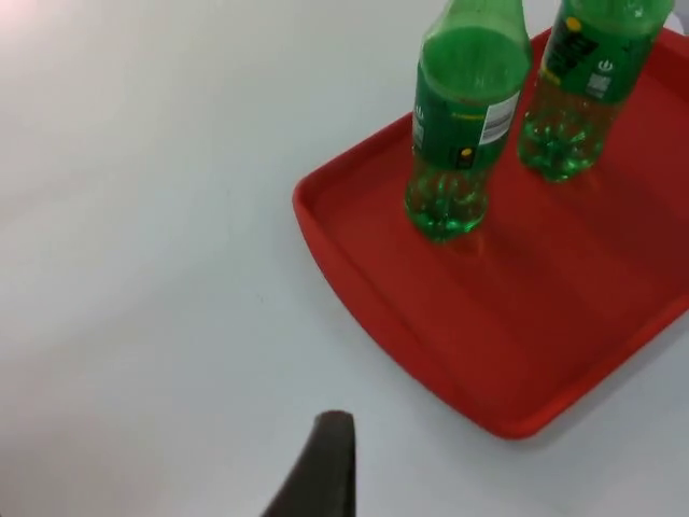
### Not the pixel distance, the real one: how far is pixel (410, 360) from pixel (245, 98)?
roughly 29.1 centimeters

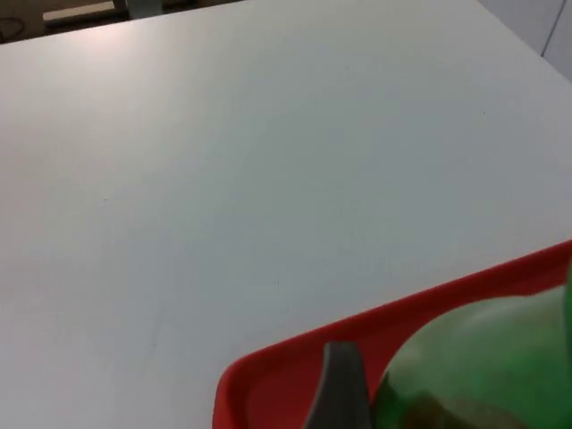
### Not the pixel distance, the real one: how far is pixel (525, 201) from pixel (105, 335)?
roughly 33.3 centimeters

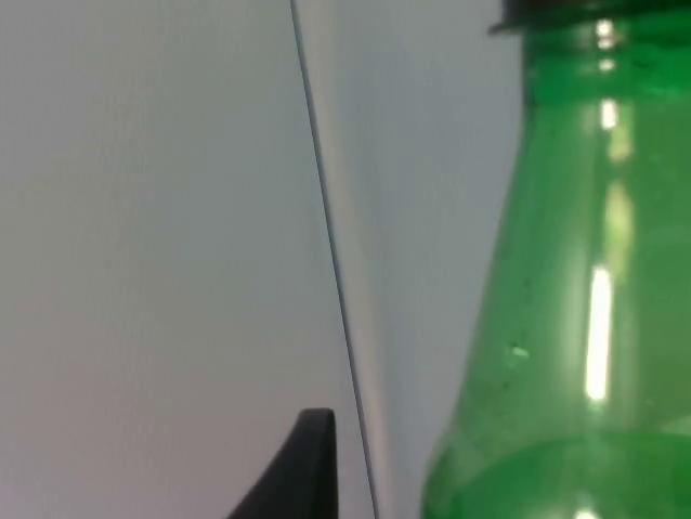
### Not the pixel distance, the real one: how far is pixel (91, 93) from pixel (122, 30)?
roughly 2.3 centimeters

